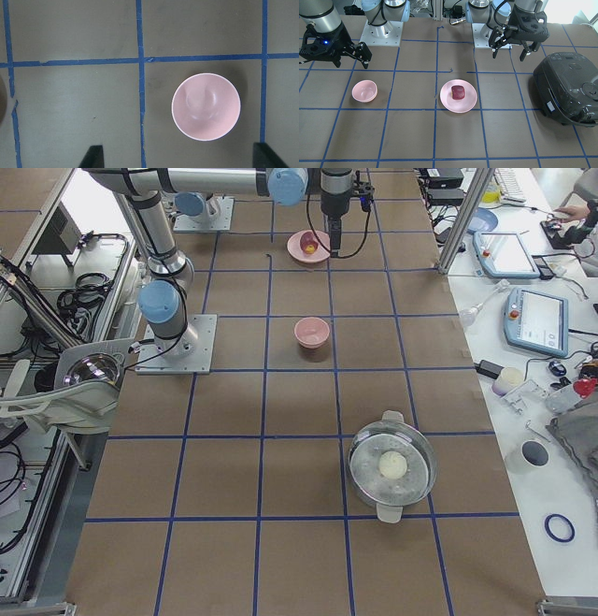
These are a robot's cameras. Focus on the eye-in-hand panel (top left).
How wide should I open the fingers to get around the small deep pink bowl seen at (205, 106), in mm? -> Something like 118 mm.
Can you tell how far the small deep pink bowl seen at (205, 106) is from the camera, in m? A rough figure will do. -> Approximately 0.47 m.
